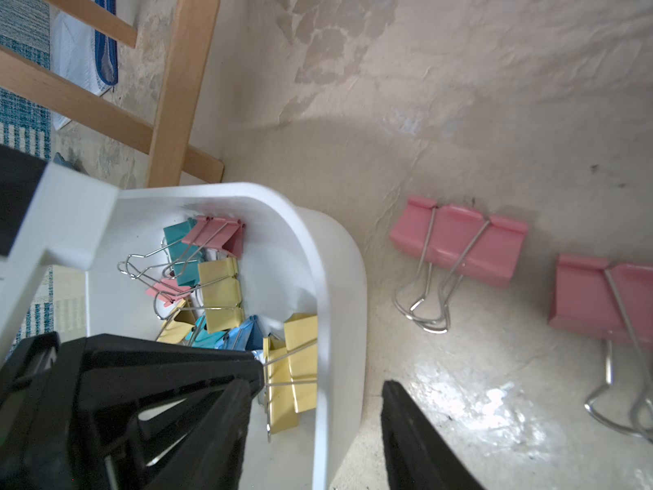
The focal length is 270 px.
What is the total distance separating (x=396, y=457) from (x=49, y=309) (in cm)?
76.9

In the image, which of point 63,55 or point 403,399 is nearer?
point 403,399

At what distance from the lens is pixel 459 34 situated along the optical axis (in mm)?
133

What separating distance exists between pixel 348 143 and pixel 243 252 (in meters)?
0.109

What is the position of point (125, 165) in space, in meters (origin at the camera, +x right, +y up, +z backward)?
(-0.246, 0.090, -0.324)

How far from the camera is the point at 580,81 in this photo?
0.112m

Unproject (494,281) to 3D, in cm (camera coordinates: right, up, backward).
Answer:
(7.0, -1.4, -11.8)

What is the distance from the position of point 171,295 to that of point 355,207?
200mm

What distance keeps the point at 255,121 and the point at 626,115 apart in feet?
0.646

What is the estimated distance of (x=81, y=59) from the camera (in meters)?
0.366

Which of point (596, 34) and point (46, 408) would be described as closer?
point (46, 408)

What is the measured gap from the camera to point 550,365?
12.1cm

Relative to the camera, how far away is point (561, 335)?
11.9 cm

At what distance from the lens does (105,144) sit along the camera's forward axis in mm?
354

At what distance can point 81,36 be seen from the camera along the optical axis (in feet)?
1.199

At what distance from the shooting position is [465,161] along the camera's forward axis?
5.27 inches

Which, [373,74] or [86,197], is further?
[373,74]
